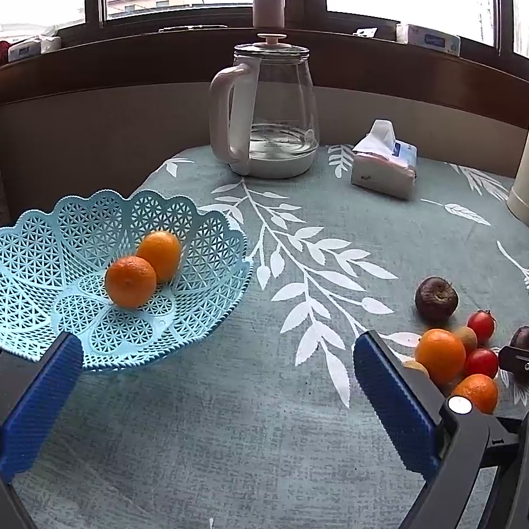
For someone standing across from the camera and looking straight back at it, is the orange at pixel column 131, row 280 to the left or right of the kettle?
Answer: right
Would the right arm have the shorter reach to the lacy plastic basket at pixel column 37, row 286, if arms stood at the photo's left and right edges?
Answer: no
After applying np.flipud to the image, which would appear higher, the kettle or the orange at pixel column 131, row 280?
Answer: the orange
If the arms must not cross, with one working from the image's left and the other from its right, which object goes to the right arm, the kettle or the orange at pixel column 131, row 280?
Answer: the kettle
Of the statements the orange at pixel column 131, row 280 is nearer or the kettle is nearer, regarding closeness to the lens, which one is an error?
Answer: the kettle is nearer
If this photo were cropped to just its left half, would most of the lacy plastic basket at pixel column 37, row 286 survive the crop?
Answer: yes
